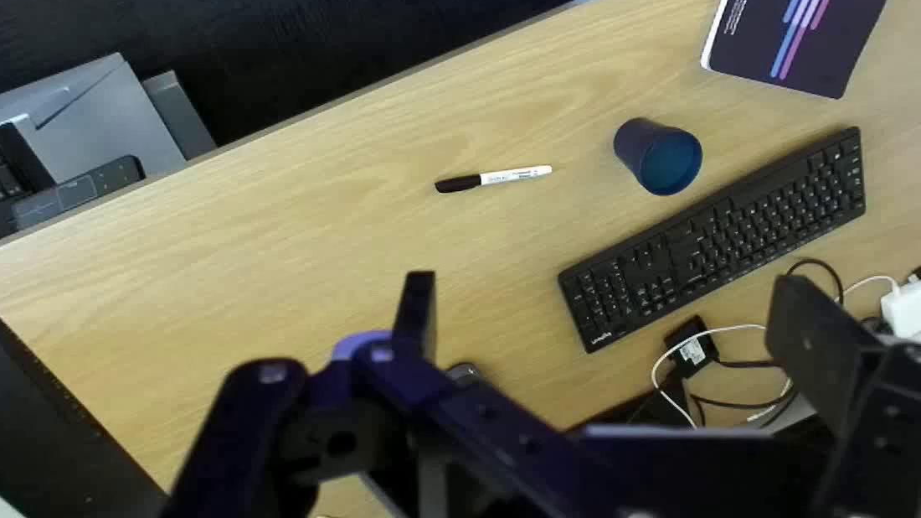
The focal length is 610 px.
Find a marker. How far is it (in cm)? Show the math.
Position in the image: (460, 183)
Edge pixels: (436, 188), (551, 167)
Size in pixels = √((551 − 436)² + (188 − 167)²) = 117 px
True size ≈ 13.8 cm
Depth = focal length × true size ÷ size in pixels = 610 × 13.8 ÷ 117 = 71.9 cm
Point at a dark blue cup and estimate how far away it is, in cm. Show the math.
Position in the image: (657, 150)
Edge pixels: (614, 145), (699, 171)
Size in pixels = √((699 − 614)² + (171 − 145)²) = 89 px
True size ≈ 10.0 cm
Depth = focal length × true size ÷ size in pixels = 610 × 10.0 ÷ 89 = 68.5 cm
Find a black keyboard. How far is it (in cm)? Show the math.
Position in the image: (795, 200)
Edge pixels: (571, 313), (862, 166)
Size in pixels = √((862 − 571)² + (313 − 166)²) = 326 px
True size ≈ 43.9 cm
Depth = focal length × true size ÷ size in pixels = 610 × 43.9 ÷ 326 = 82.1 cm
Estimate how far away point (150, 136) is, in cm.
113.9
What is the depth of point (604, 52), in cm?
68.2
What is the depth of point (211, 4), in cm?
122.0
